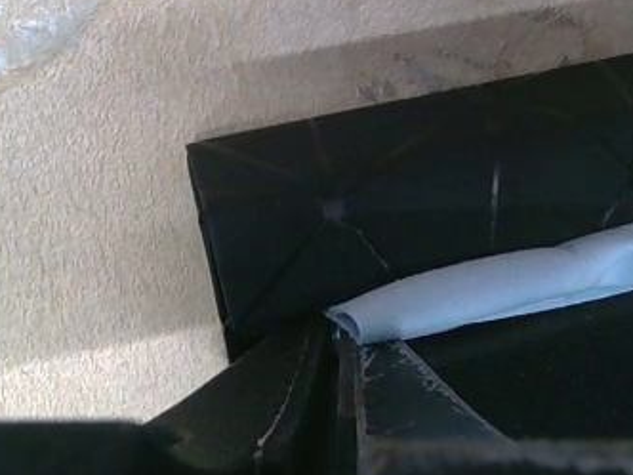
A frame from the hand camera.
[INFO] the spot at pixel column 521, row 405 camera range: 6 inches
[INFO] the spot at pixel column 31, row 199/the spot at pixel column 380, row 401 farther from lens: The spot at pixel column 31, row 199
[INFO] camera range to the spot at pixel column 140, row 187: 5 inches
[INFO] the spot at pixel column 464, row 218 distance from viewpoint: 5 inches
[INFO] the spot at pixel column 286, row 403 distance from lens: 3 inches
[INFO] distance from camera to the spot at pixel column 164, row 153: 5 inches
